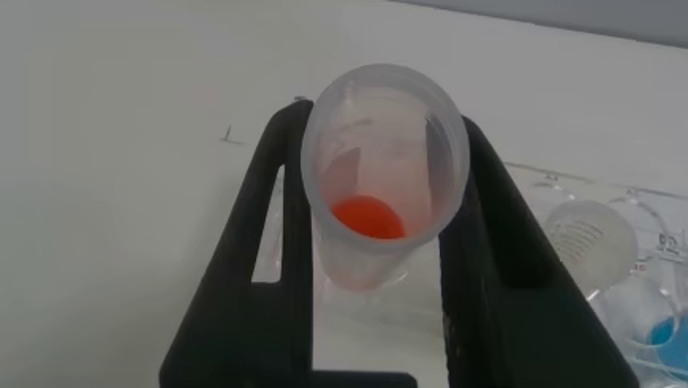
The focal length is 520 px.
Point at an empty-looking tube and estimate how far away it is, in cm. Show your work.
Location: (590, 241)
Edges: (571, 201), (619, 281)
Span in pixels = √((619 - 571)² + (281 - 201)²) = 93 px
Real span ≈ 3.2 cm
Distance = focal length × real span / span in pixels = 520 × 3.2 / 93 = 17.9 cm
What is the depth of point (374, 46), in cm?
39.0
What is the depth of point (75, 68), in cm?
39.2
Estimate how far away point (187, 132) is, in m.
0.36
